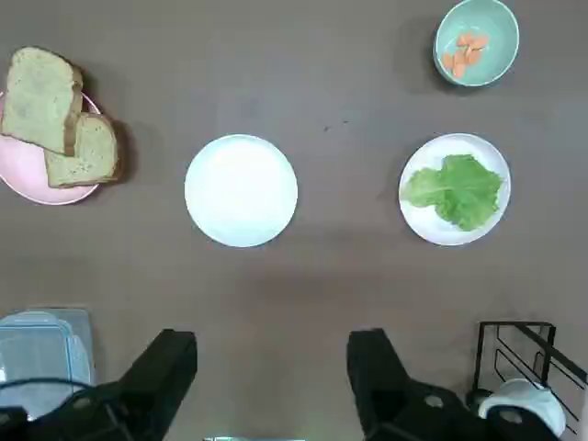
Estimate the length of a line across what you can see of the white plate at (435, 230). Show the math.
True size ≈ 18.5 cm
Opposite edges: (454, 133), (454, 244)
Size in pixels = 244 - 133 = 111 px
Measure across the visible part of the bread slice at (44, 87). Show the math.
True size ≈ 13.8 cm
Opposite edges: (35, 144), (51, 52)
Size in pixels = √((51 - 35)² + (144 - 52)²) = 93 px
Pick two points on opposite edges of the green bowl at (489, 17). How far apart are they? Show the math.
True size ≈ 12.1 cm
Opposite edges: (435, 43), (518, 43)
Size in pixels = 518 - 435 = 83 px
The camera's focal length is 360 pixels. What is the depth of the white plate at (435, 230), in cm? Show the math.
Depth = focal length · true size / size in pixels = 360 · 18.5 / 111 = 60.0 cm
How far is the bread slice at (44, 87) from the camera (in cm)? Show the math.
Depth = focal length · true size / size in pixels = 360 · 13.8 / 93 = 53.4 cm
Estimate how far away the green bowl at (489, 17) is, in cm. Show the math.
Depth = focal length · true size / size in pixels = 360 · 12.1 / 83 = 52.5 cm
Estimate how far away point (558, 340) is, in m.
0.65
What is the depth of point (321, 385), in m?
0.67
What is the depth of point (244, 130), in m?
0.58
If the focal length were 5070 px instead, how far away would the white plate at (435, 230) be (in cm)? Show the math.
Depth = focal length · true size / size in pixels = 5070 · 18.5 / 111 = 845.0 cm
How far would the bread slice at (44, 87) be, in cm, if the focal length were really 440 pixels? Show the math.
Depth = focal length · true size / size in pixels = 440 · 13.8 / 93 = 65.3 cm
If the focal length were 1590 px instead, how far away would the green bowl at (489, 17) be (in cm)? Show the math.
Depth = focal length · true size / size in pixels = 1590 · 12.1 / 83 = 231.8 cm
